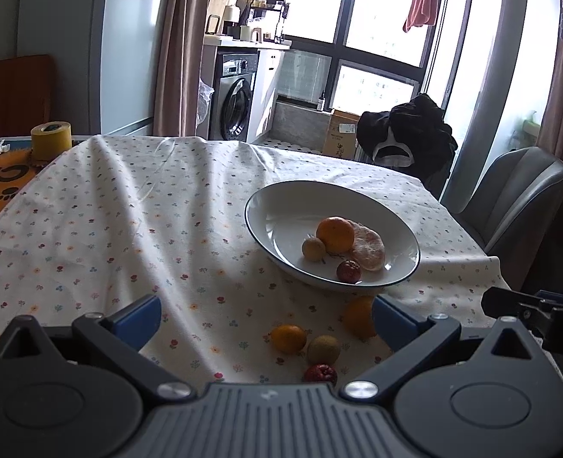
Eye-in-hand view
I'd like to know the distance between the yellow tape roll seen at 51,139 and pixel 489,152.
1. 153cm 2. 232cm
=> 1
In three-dimensional space, how far apart are pixel 197,95 and the white bowl seen at 296,208?
1. 114cm 2. 238cm 3. 55cm 4. 497cm
=> 1
Has the yellow tape roll seen at 51,139 got more than 20cm of space between it and the camera?
1. No 2. Yes
=> 2
Tell me the distance from the viewpoint to pixel 367,44.
1. 406cm 2. 674cm 3. 1120cm 4. 244cm
=> 4
Is the separation between the white bowl seen at 296,208 and the camera under 33cm?
1. No 2. Yes
=> 1
Let me know the depth of pixel 26,351.
1. 7cm 2. 11cm 3. 4cm 4. 2cm
=> 1
Estimate the real-world distance between pixel 367,44 and pixel 26,351.
1. 546cm 2. 304cm
=> 2
